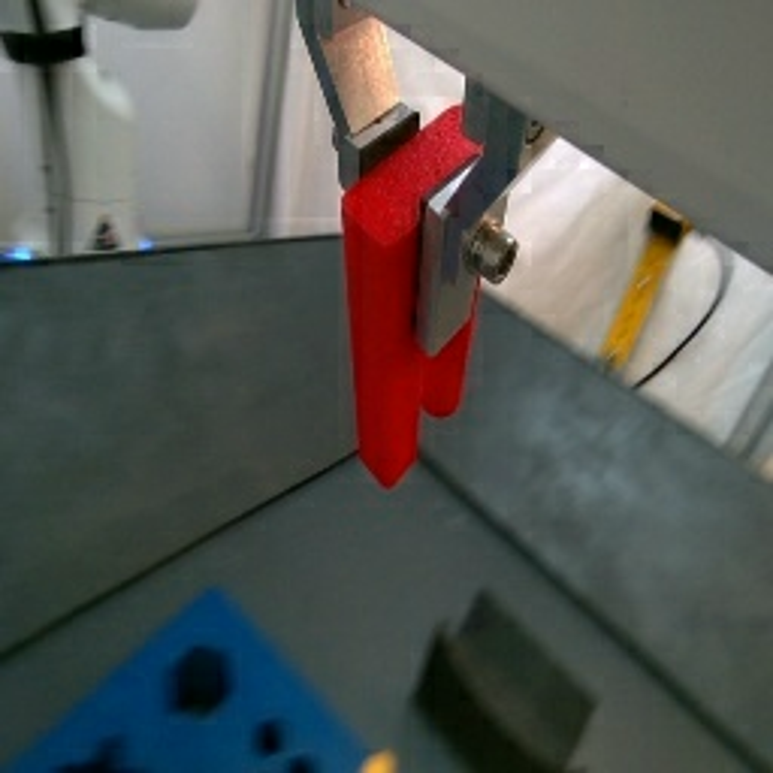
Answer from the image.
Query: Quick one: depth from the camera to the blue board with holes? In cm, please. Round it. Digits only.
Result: 34
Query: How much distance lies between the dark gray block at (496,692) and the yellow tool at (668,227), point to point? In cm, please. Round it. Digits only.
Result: 45
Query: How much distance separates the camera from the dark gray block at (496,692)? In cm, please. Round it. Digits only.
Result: 41
